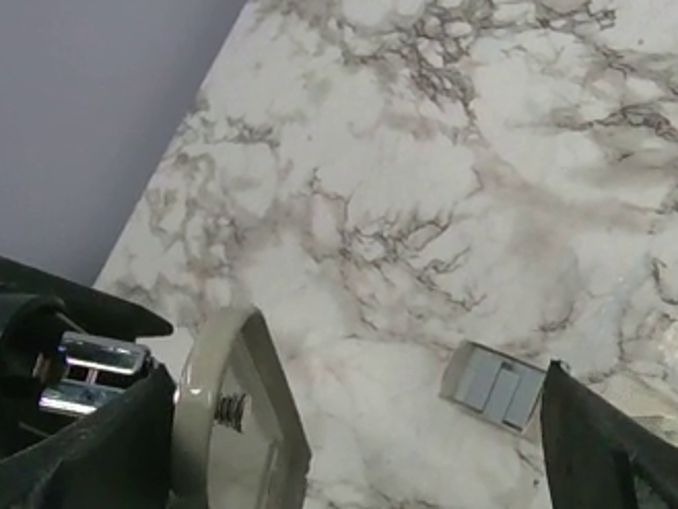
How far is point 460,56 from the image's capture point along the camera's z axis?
482mm

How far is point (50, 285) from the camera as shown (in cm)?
16.6

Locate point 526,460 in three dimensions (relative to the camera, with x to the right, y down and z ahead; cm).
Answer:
(8.1, 8.8, 33.9)

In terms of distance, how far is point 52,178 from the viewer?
0.743 metres

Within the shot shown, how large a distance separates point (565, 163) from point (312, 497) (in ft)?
0.714

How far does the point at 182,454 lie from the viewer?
0.459 ft

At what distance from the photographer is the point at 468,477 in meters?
0.358

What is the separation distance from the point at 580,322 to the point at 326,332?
0.172 meters

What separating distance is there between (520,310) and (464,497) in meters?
0.090

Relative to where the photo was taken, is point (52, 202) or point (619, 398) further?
point (52, 202)

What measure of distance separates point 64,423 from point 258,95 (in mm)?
536

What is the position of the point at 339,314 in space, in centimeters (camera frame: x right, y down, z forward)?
(0.1, 3.5, 47.4)

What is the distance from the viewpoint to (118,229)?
2.577ft

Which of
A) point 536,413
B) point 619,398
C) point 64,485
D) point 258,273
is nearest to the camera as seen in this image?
point 64,485

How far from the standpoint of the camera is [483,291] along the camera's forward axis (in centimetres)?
39.6

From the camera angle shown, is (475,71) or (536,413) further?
(475,71)

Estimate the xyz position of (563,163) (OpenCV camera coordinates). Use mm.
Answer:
(109, -44, 390)

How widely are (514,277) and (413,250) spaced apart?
0.077 meters

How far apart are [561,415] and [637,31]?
30.6 centimetres

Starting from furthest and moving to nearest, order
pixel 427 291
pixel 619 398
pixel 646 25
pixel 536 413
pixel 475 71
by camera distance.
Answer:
1. pixel 475 71
2. pixel 427 291
3. pixel 646 25
4. pixel 536 413
5. pixel 619 398

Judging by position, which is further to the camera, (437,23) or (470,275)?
(437,23)

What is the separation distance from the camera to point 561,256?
0.369m

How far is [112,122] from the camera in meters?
0.754
